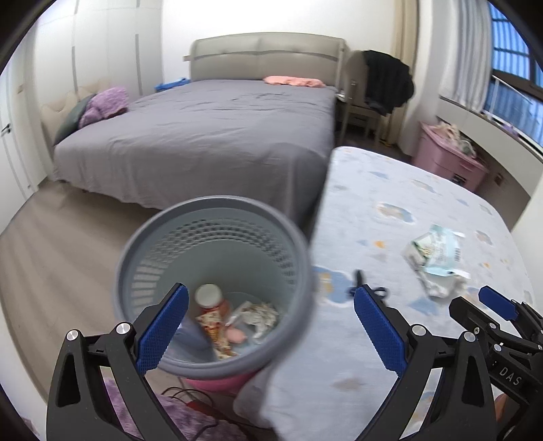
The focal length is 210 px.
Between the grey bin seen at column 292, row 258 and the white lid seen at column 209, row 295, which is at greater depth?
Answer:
the white lid
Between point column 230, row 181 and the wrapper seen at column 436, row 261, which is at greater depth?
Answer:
point column 230, row 181
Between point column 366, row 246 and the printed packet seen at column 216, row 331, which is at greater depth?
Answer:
the printed packet seen at column 216, row 331
